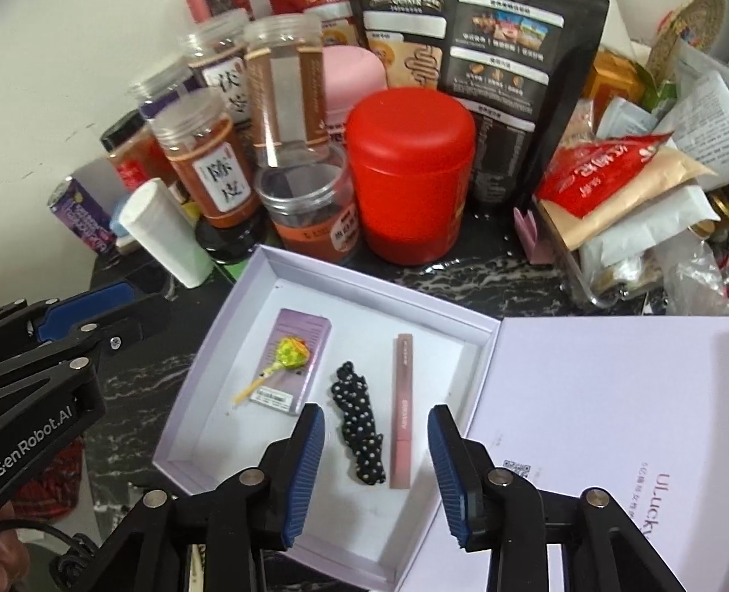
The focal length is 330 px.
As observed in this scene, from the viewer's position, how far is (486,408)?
0.665 feet

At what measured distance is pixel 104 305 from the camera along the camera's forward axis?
127mm

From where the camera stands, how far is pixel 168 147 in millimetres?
203

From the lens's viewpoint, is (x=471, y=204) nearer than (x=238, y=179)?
No

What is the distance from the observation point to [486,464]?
0.08m

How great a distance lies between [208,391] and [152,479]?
0.424 ft

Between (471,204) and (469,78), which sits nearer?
(469,78)

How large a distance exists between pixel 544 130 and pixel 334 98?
17.6 centimetres

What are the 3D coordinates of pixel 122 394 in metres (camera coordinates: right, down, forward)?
(-0.285, 0.107, 0.304)

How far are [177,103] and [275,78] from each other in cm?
8.8

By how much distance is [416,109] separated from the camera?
0.725ft

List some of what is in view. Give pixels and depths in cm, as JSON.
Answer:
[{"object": "black pouch", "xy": [481, 63], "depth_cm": 21.7}, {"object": "red canister", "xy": [410, 171], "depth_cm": 22.2}, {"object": "pink lip tube", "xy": [402, 410], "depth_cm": 25.5}, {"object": "open lilac box", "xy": [377, 288], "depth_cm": 27.8}, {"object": "yellow-green lollipop", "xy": [292, 351], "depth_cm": 26.1}, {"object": "black polka-dot scrunchie", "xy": [358, 421], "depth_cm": 24.7}]

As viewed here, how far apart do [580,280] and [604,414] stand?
151 mm

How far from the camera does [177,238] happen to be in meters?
0.30

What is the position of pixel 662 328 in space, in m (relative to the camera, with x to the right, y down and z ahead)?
(0.175, 0.014, 0.138)

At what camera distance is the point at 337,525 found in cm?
22.8

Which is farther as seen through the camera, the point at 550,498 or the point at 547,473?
the point at 547,473

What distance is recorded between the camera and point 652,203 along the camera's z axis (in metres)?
0.20
